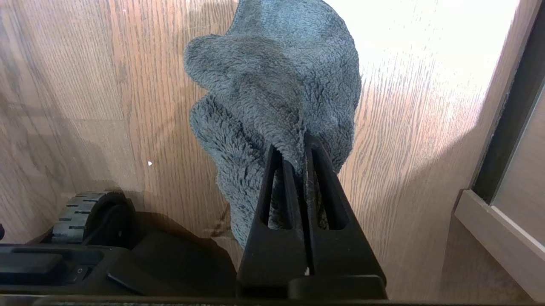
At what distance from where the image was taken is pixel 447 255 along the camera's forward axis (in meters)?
0.58

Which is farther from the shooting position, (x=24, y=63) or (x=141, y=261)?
(x=24, y=63)

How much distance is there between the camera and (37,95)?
0.46 meters

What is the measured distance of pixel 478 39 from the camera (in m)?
0.41

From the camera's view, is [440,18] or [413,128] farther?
[413,128]

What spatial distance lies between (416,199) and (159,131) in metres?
0.50

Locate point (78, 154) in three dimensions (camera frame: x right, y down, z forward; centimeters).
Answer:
(-35.4, 0.8, 49.9)

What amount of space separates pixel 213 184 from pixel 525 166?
1.632 feet

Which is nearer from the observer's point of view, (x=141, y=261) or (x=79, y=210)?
(x=141, y=261)

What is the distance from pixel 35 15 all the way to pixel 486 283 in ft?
3.33

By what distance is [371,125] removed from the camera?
0.47 metres

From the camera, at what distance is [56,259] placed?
0.34 m

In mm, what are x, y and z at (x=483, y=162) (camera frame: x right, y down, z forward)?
(379, 22, 480)

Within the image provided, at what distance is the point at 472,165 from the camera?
494 millimetres

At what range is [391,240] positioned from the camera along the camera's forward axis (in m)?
0.57

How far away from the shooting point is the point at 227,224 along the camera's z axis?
0.55 metres

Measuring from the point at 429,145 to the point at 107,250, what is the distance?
0.53 m

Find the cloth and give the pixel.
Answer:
[272, 89]
